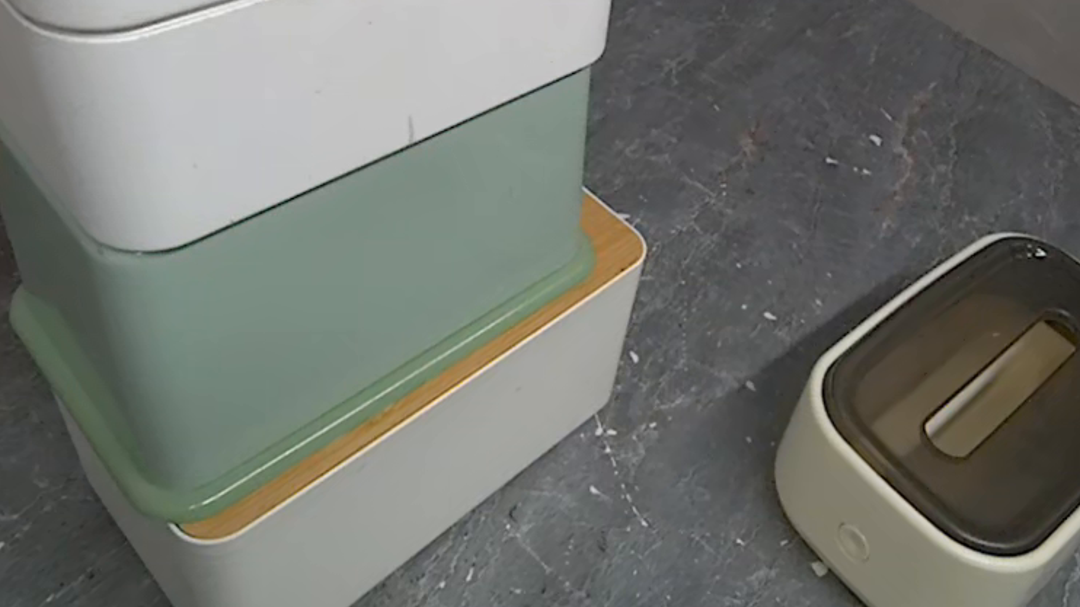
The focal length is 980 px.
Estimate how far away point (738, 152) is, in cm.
64.5
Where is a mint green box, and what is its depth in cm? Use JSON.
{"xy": [216, 350], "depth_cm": 27.9}
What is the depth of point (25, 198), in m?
0.285
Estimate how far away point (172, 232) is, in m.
0.245
